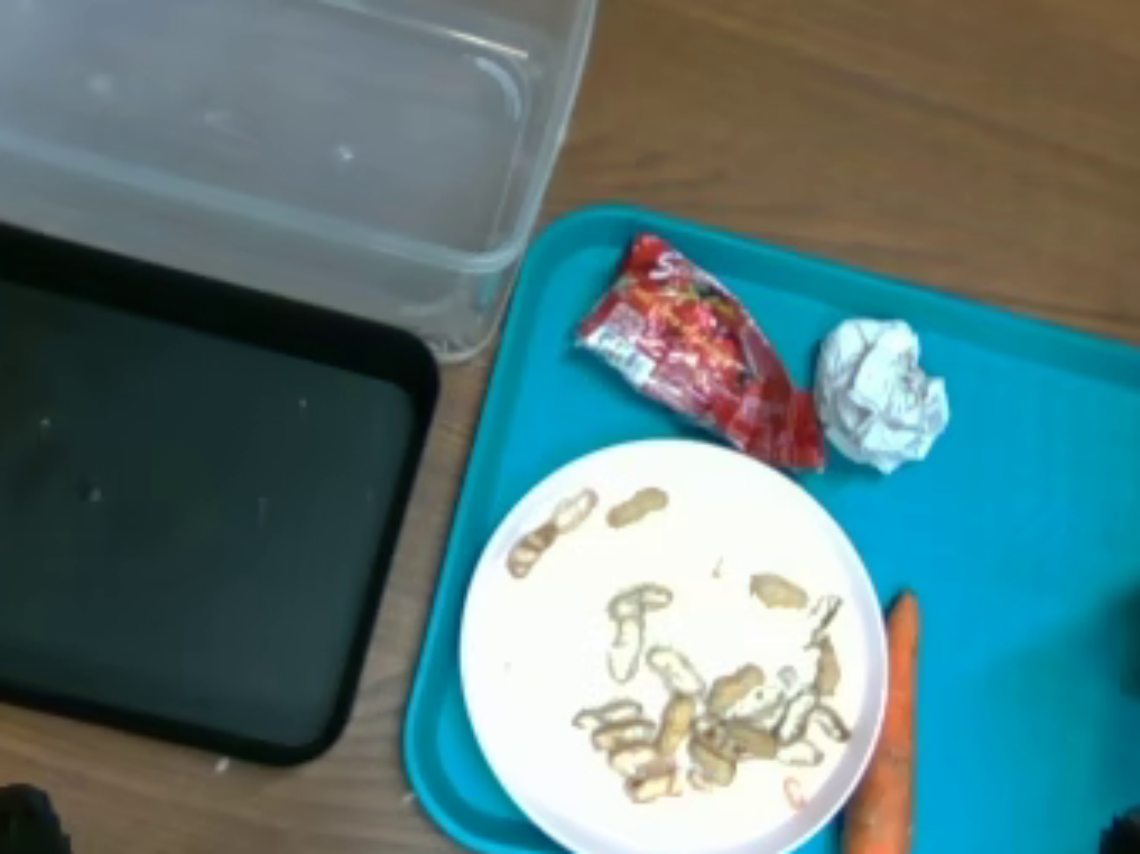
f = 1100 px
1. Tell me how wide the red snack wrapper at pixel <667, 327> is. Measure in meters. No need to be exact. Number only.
0.05
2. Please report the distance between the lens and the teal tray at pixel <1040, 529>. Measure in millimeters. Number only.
532
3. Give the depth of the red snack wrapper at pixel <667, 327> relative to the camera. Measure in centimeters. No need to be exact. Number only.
51
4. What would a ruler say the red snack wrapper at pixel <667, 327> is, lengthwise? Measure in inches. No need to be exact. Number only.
5
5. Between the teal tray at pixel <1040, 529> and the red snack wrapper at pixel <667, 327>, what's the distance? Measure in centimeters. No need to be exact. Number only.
21
